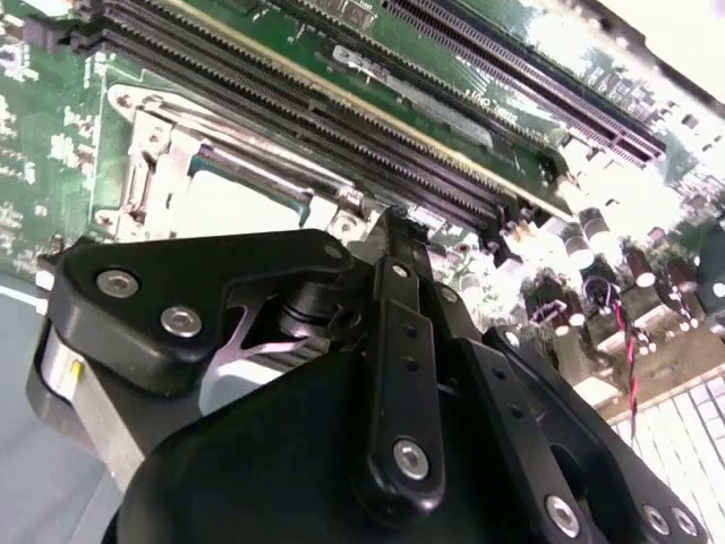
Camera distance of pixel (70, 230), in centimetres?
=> Seen from the camera, pixel (70, 230) lies at a depth of 18.3 centimetres.
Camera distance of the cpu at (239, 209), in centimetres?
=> Seen from the camera, the cpu at (239, 209) lies at a depth of 15.7 centimetres.
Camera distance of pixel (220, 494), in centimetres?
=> Seen from the camera, pixel (220, 494) lies at a depth of 5.4 centimetres.
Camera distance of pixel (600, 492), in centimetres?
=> Seen from the camera, pixel (600, 492) lies at a depth of 8.4 centimetres.
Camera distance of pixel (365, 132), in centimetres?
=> Seen from the camera, pixel (365, 132) lies at a depth of 13.7 centimetres.
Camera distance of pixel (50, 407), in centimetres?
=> Seen from the camera, pixel (50, 407) lies at a depth of 7.8 centimetres.
